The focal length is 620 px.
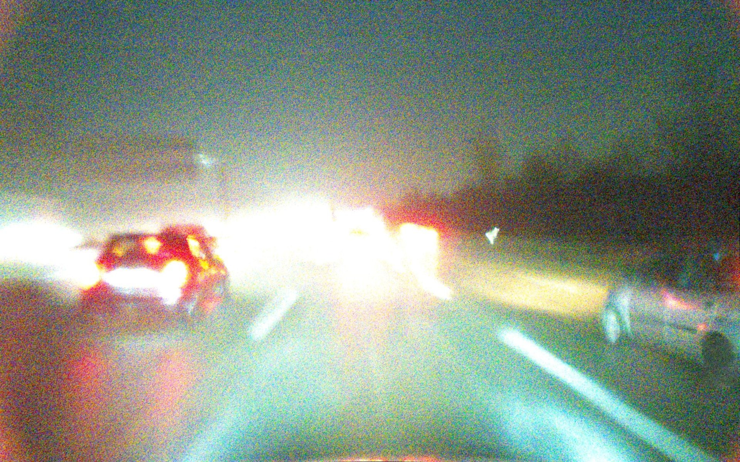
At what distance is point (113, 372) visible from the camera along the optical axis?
261 inches

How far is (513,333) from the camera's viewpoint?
9.38 m

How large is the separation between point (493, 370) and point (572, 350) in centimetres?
168

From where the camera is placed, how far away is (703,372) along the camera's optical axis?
6563 millimetres

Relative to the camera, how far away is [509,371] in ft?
22.5

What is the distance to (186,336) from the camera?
8.89 meters

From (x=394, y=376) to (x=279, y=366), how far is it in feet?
4.47

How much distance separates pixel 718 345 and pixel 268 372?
460cm

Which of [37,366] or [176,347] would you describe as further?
[176,347]

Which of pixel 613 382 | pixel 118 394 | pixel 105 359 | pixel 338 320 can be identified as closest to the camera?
pixel 118 394

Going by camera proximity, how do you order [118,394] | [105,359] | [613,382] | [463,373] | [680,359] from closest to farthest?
[118,394] → [613,382] → [463,373] → [680,359] → [105,359]

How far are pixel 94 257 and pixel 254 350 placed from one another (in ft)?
7.66

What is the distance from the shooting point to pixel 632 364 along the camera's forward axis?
23.9 ft

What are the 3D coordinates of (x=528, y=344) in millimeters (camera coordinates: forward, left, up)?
(8544, -2097, -1536)

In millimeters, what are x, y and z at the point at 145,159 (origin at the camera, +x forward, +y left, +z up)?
(55618, 20564, 5813)

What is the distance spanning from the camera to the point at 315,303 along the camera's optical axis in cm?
1286

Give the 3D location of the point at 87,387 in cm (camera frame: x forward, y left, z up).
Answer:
(605, 280, -148)

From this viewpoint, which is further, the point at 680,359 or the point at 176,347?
the point at 176,347

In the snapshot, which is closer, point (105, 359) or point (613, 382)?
point (613, 382)

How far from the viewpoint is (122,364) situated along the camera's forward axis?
303 inches

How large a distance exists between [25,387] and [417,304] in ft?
27.3

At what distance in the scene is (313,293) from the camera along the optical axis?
1510cm

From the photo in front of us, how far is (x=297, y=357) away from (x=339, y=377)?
108 centimetres
